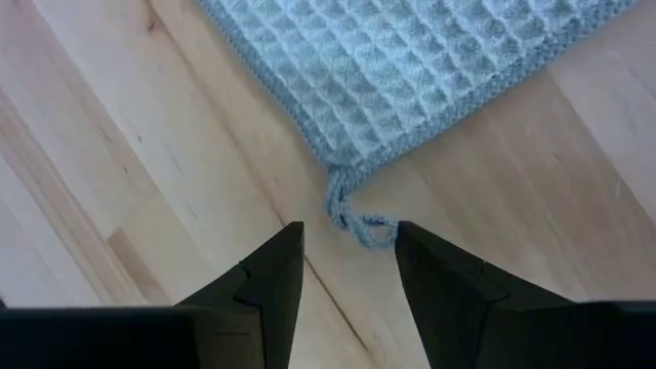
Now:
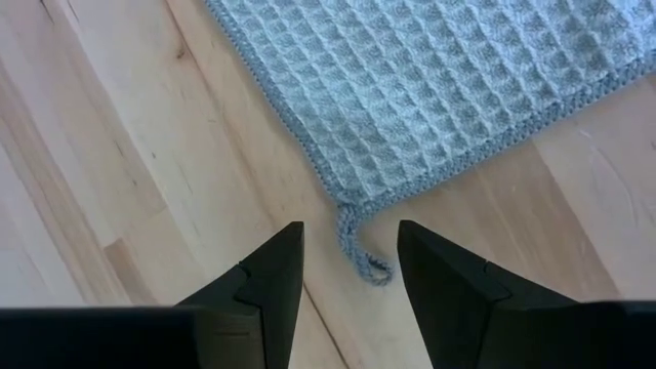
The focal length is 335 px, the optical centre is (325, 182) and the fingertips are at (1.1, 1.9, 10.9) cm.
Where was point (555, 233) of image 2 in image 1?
[582, 177]
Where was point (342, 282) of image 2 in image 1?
[342, 253]
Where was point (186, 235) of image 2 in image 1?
[182, 219]
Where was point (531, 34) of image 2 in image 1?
out of view
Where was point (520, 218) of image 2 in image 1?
[539, 163]
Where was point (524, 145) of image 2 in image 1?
[538, 75]
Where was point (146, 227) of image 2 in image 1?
[142, 214]
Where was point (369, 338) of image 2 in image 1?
[379, 309]
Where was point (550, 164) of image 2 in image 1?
[572, 96]
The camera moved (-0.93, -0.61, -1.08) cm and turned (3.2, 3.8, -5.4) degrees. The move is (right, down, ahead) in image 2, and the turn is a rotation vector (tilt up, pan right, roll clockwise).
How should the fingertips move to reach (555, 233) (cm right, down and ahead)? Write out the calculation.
Same point in image 1: (582, 177)
Lens distortion: small
Corrected for the turn = (582, 177) rotated by (-3.2, -3.8, 5.4) degrees = (548, 218)
Parallax in y = 218 - 233 = -15 px
Pixels from centre = 218 - 182 = 36 px
Depth = (focal length * move down - pixels from centre * move ahead) / parallax = (335 * (-0.61) - 36 * (-1.08)) / (-15) = (-204.35 - (-38.88)) / (-15) = -165.47 / (-15) = 11.0 cm
Right of the camera = (x - centre x) * depth / focal length = (555 - 325) * 11.0 / 335 = 7.6 cm
Down from the camera = (y - centre y) * depth / focal length = (233 - 182) * 11.0 / 335 = 1.7 cm
Offset = (right, down, depth) - fingertips = (7.6, 1.7, 11.0) - (1.1, 1.9, 10.9) = (6.5, -0.2, 0.1) cm
Between the fingers? no
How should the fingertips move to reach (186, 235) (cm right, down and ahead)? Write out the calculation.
Same point in image 1: (182, 219)
Lens distortion: small
Corrected for the turn = (182, 219) rotated by (-3.2, -3.8, 5.4) degrees = (150, 224)
Parallax in x = 150 - 186 = -36 px
Pixels from centre = 150 - 325 = -175 px
Depth = (focal length * move right - pixels from centre * move ahead) / parallax = (335 * (-0.93) - (-175) * (-1.08)) / (-36) = (-311.55 - 189) / (-36) = -500.55 / (-36) = 13.9 cm
Right of the camera = (x - centre x) * depth / focal length = (186 - 325) * 13.9 / 335 = -5.8 cm
Down from the camera = (y - centre y) * depth / focal length = (235 - 182) * 13.9 / 335 = 2.2 cm
Offset = (right, down, depth) - fingertips = (-5.8, 2.2, 13.9) - (1.1, 1.9, 10.9) = (-6.9, 0.3, 3.0) cm
Between the fingers? no
